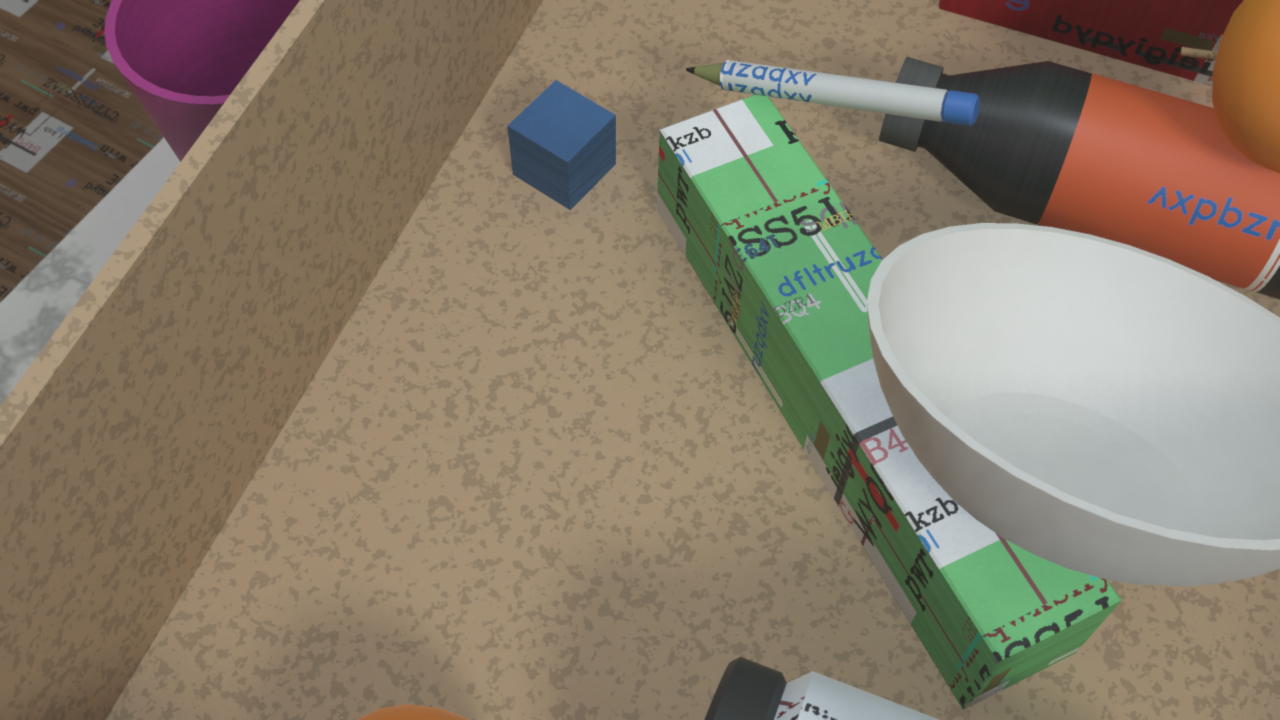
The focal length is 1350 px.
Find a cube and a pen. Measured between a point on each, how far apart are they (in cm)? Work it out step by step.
Cube: at (562, 144), depth ≈ 45.5 cm
Pen: at (843, 91), depth ≈ 42.5 cm
Offset in the image plane ≈ 9.1 cm
Depth offset = 45.5 − 42.5 = 3.0 cm
Straight-line distance = √(offset in the image plane² + depth offset²) = √(9.1² + 3.0²) = 9.6 cm
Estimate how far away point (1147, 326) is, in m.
0.390
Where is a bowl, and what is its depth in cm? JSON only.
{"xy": [1086, 399], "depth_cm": 38.9}
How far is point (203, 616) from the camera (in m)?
0.395
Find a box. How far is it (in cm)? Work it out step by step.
Position in the image: (836, 405)
Opposite edges: (709, 111), (1048, 665)
Apparent span = √((1048 − 709)² + (665 − 111)²) = 649 px
Physical span ≈ 20.0 cm
Depth = focal length × physical span ÷ apparent span = 1350 × 20.0 ÷ 649 = 41.6 cm
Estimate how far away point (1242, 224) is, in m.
0.422
